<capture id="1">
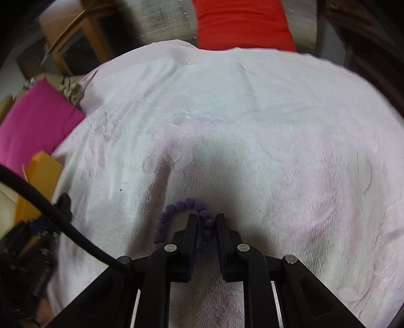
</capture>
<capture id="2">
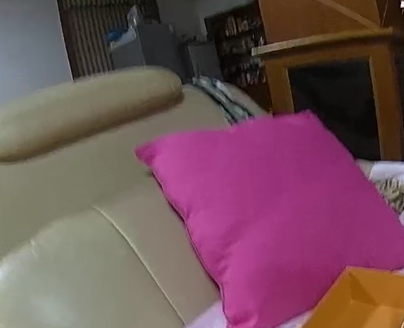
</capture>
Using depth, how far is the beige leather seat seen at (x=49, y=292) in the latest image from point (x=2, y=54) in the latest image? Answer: around 392.5 cm
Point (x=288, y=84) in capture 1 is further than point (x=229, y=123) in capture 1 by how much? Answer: around 3.2 cm
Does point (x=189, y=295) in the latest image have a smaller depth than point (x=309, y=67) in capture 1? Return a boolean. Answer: false
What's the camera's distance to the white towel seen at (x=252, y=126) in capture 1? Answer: around 15.9 cm
